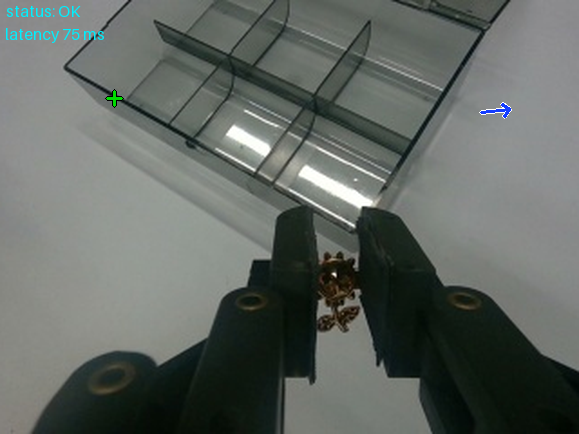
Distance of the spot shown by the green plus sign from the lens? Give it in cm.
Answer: 20.0cm
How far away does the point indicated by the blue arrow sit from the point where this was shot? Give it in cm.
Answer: 21.4cm
